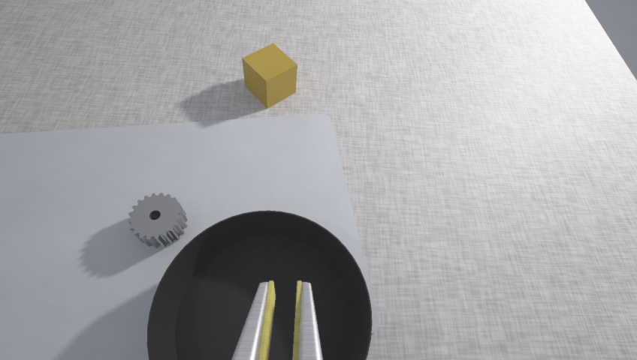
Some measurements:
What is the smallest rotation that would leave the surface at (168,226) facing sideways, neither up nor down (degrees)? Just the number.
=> 87
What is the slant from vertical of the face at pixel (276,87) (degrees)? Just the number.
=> 0
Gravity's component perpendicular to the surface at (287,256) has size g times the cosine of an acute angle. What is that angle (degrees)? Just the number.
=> 0
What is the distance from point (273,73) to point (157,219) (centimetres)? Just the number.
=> 17.6
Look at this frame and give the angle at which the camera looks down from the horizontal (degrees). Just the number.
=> 60
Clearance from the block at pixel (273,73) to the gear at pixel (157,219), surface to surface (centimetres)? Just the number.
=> 14.0
